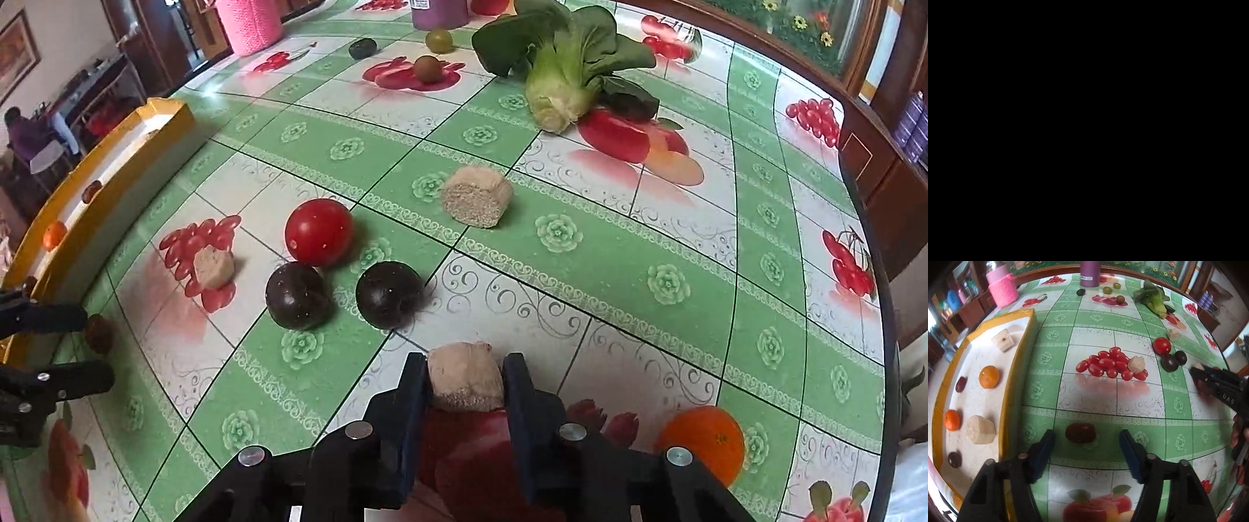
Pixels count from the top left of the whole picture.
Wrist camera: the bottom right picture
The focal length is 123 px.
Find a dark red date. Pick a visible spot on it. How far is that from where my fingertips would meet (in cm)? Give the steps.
Where the fingertips would meet: pixel (1086, 431), depth ~ 13.1 cm
Dark red date: pixel (1080, 433), depth ~ 11.0 cm
Ahead = object depth - fingertip depth = 11.0 - 13.1 = -2.1 cm
Right of the fingertips ~ -0.5 cm
Down from the fingertips ~ -0.4 cm
Distance = sqrt(ahead**2 + right**2 + down**2) = sqrt((-2.1)**2 + (-0.5)**2 + (-0.4)**2) = 2.2 cm
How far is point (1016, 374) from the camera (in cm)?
10.9
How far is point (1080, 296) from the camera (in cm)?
22.7
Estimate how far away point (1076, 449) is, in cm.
12.0
